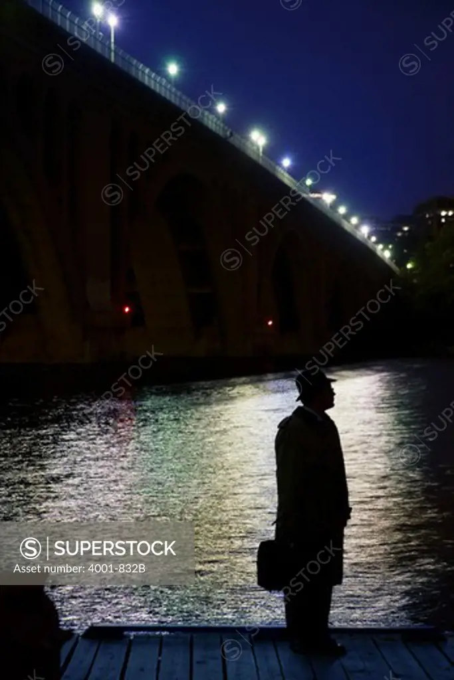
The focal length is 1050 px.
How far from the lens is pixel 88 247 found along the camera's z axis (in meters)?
37.3

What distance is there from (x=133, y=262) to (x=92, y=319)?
24.1 metres

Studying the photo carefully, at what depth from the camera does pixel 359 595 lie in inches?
377

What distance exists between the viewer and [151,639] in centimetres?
701

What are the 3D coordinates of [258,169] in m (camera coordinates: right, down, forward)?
(1.80, -9.63, 59.03)

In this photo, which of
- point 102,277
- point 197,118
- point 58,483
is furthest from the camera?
point 197,118

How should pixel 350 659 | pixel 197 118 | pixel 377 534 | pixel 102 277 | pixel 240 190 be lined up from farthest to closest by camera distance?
pixel 240 190 > pixel 197 118 > pixel 102 277 > pixel 377 534 > pixel 350 659

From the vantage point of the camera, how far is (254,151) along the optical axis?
58.7 metres

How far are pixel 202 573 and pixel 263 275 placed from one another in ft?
179

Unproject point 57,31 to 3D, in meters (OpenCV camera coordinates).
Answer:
(-5.23, -9.53, 32.38)

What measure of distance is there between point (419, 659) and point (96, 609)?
11.0 feet

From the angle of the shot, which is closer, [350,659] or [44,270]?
[350,659]

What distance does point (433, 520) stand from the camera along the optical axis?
1290 centimetres

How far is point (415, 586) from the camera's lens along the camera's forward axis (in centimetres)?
991

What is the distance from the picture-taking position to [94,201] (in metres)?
37.7

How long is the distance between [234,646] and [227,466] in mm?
10235

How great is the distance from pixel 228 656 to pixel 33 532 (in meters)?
5.72

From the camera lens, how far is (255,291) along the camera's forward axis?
201 ft

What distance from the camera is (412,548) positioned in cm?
1136

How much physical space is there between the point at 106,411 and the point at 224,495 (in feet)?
42.0

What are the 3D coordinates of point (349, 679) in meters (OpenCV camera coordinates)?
(0.72, 2.01, 6.20)

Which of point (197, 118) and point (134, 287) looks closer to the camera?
point (197, 118)

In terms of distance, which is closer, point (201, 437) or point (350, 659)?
point (350, 659)
